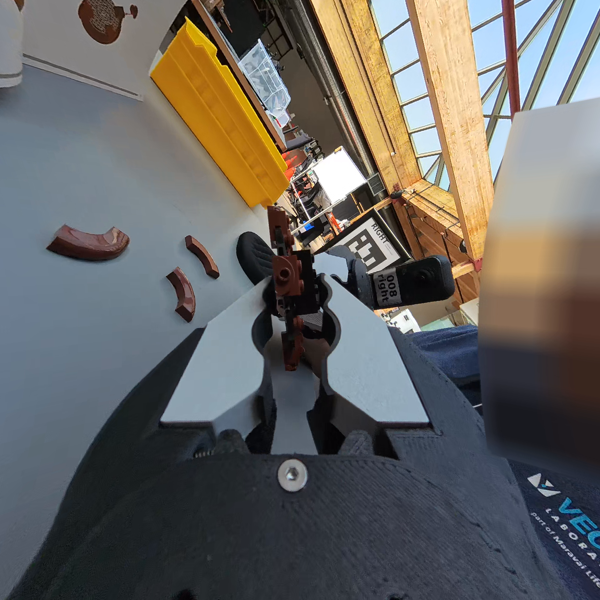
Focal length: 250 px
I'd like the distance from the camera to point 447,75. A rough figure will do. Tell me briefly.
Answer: Measured from the camera, point 447,75 is 139in away.
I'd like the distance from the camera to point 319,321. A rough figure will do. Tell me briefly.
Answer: Measured from the camera, point 319,321 is 8in away.
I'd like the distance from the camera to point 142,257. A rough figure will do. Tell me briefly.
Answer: Measured from the camera, point 142,257 is 8in away.
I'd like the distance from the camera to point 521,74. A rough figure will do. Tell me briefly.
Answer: Measured from the camera, point 521,74 is 194in away.
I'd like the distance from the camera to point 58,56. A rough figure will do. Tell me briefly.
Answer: Measured from the camera, point 58,56 is 9in away.
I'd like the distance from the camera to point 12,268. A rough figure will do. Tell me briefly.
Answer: Measured from the camera, point 12,268 is 5in away.
